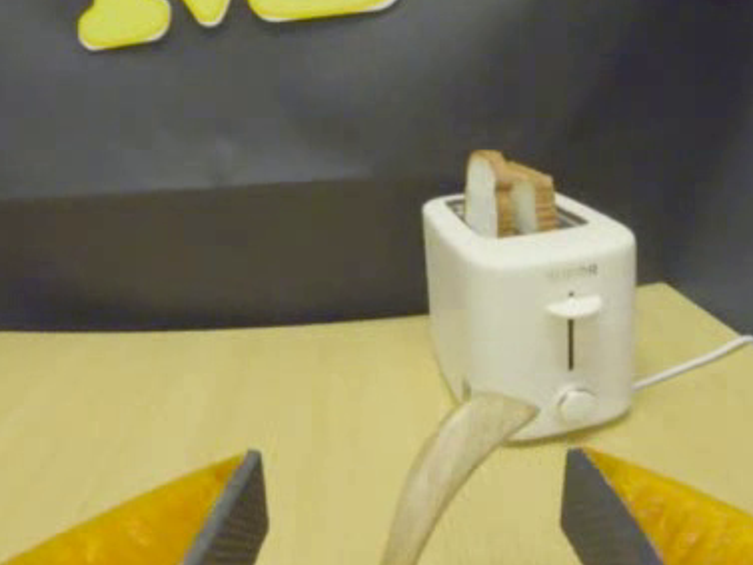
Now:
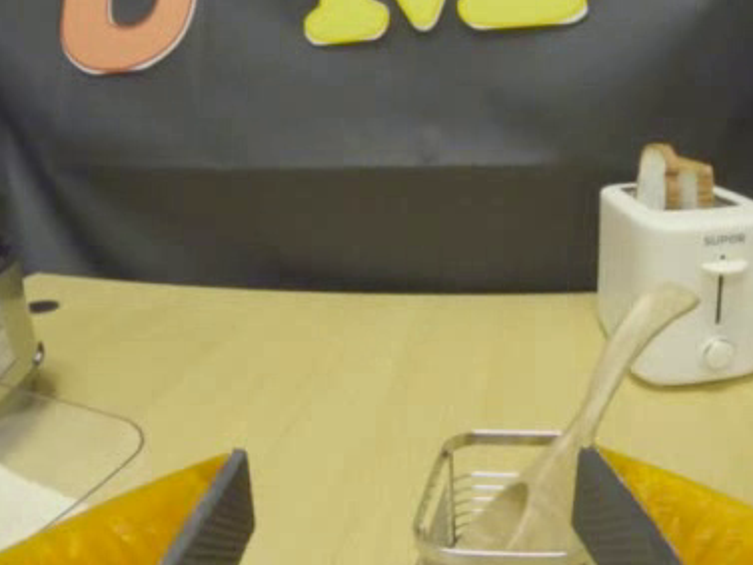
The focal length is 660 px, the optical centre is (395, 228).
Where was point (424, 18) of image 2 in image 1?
[210, 12]
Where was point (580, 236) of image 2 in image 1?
[402, 254]
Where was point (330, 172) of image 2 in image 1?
[113, 197]
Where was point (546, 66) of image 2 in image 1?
[352, 62]
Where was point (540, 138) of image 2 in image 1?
[348, 147]
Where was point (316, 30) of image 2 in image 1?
[91, 33]
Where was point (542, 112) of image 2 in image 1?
[347, 116]
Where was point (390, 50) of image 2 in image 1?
[174, 52]
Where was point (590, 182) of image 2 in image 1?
[409, 195]
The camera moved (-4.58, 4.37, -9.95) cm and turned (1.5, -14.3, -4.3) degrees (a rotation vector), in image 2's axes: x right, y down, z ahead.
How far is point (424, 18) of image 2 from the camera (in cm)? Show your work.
Match in image 1: (210, 12)
Lens distortion: too large to triangulate
Depth ≈ 75.1 cm
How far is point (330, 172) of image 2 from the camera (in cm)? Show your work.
Match in image 1: (113, 197)
Lens distortion: too large to triangulate
Depth ≈ 82.4 cm
